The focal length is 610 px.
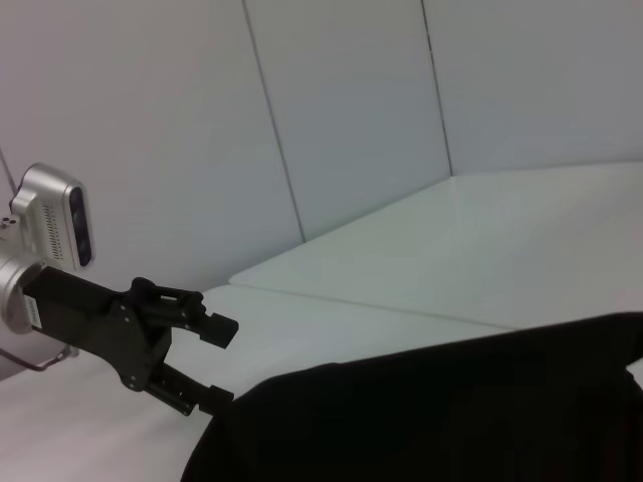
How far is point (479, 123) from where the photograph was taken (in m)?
1.176

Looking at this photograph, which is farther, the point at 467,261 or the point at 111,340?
the point at 467,261

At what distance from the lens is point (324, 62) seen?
104.3 cm

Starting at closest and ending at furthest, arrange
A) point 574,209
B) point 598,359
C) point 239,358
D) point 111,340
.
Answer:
point 598,359 < point 111,340 < point 239,358 < point 574,209

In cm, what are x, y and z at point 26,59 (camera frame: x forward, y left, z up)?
(78.5, 38.4, 23.4)

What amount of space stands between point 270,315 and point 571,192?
19.86 inches

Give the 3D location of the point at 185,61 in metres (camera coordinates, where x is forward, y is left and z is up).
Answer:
(0.901, 0.208, 0.266)

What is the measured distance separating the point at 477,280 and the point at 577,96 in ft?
1.761

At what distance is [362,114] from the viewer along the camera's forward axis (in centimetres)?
110.1

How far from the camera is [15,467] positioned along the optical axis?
51.2 centimetres

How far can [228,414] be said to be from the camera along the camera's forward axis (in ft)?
1.206

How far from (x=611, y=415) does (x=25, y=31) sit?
2.585ft

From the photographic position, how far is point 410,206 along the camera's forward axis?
110.1cm

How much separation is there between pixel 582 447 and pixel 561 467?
16 millimetres

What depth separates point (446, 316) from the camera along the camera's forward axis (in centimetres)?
58.8

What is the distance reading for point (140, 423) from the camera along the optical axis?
53.3cm

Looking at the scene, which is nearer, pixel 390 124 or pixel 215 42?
pixel 215 42

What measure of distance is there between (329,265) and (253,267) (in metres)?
0.150

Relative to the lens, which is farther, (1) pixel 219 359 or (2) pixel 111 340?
(1) pixel 219 359

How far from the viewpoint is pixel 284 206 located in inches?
40.07

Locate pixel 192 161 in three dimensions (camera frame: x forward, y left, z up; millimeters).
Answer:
(918, 203, 123)

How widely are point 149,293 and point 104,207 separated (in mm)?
430

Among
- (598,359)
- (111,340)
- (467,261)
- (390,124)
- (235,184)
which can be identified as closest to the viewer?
(598,359)
